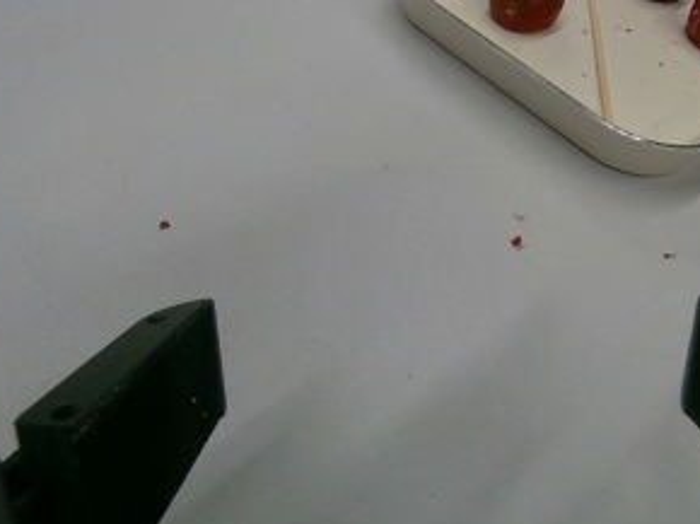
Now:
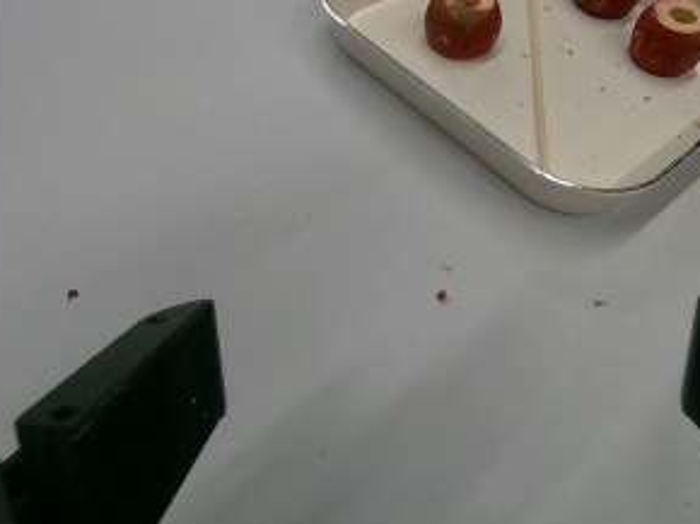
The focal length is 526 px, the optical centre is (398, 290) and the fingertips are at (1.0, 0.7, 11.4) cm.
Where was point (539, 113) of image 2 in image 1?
[601, 83]
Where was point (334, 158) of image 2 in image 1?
[405, 116]
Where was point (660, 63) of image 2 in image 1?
out of view
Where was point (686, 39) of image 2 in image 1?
out of view
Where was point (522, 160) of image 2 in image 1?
[593, 116]
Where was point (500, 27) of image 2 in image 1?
[563, 3]
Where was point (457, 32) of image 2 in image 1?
[522, 4]
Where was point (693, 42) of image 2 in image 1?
out of view
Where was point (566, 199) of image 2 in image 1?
[635, 157]
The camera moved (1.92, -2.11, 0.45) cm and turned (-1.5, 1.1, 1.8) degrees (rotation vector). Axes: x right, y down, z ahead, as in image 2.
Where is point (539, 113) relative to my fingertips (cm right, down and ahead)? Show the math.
Same point in image 1: (601, 83)
Lens distortion: small
With the camera's turn undone = (601, 83) rotated by (1.5, -1.1, -1.8) degrees = (585, 62)
Shift in y = 62 − 113 = -51 px
Pixels from centre = 62 − 290 = -228 px
Depth = (focal length × move down − pixels from centre × move ahead) / shift = (526 × (-2.11) − (-228) × 0.45) / (-51) = (-1109.86 − (-102.6)) / (-51) = -1007.26 / (-51) = 19.8 cm
Right of the camera = (x − centre x) × depth / focal length = (539 − 398) × 19.8 / 526 = 5.3 cm
Down from the camera = (y − centre y) × depth / focal length = (113 − 290) × 19.8 / 526 = -6.7 cm
Offset = (right, down, depth) − fingertips = (5.3, -6.7, 19.8) − (1.0, 0.7, 11.4) = (4.3, -7.4, 8.4) cm
Between the fingers? no
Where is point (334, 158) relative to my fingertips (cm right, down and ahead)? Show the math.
Same point in image 1: (405, 116)
Lens distortion: small
With the camera's turn undone = (405, 116) rotated by (1.5, -1.1, -1.8) degrees = (389, 101)
Shift in y = 101 − 158 = -57 px
Pixels from centre = 101 − 290 = -189 px
Depth = (focal length × move down − pixels from centre × move ahead) / shift = (526 × (-2.11) − (-189) × 0.45) / (-57) = (-1109.86 − (-85.05)) / (-57) = -1024.81 / (-57) = 18.0 cm
Right of the camera = (x − centre x) × depth / focal length = (334 − 398) × 18.0 / 526 = -2.2 cm
Down from the camera = (y − centre y) × depth / focal length = (158 − 290) × 18.0 / 526 = -4.5 cm
Offset = (right, down, depth) − fingertips = (-2.2, -4.5, 18.0) − (1.0, 0.7, 11.4) = (-3.2, -5.2, 6.6) cm
Between the fingers? no
